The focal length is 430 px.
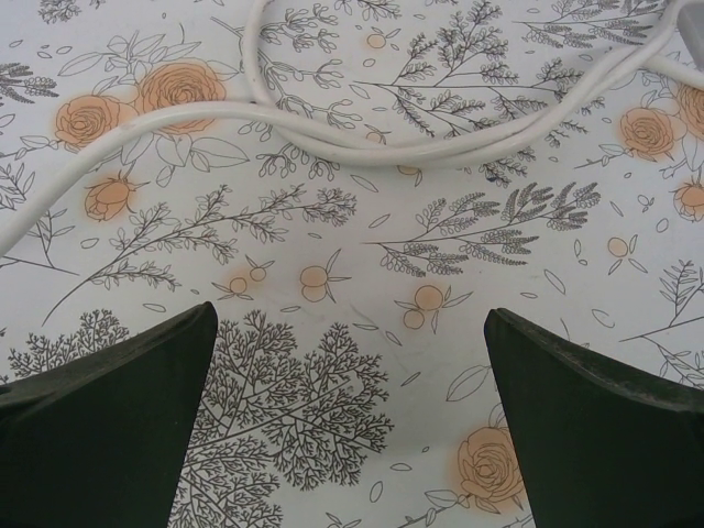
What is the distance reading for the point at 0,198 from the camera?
0.177m

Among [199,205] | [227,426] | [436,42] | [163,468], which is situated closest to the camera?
[163,468]

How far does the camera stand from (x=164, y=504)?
0.367 ft

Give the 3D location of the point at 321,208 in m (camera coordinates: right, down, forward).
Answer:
(-0.014, -0.023, 0.186)

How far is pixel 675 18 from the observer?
0.723 feet

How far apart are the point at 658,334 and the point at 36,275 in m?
0.255

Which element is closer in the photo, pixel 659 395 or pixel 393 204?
pixel 659 395

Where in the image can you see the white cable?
(385, 154)

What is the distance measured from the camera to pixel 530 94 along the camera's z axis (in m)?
0.210

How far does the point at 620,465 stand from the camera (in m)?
0.074

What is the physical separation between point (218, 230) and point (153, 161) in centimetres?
4.4

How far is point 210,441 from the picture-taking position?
0.157m

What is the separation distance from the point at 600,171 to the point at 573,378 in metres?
0.148

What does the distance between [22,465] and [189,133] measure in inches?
6.12

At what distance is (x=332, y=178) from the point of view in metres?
0.190

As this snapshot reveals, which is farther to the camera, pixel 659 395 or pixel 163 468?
pixel 163 468

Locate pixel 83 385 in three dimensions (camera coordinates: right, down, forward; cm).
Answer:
(-5.1, 2.3, 8.0)

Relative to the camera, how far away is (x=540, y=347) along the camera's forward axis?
0.346ft
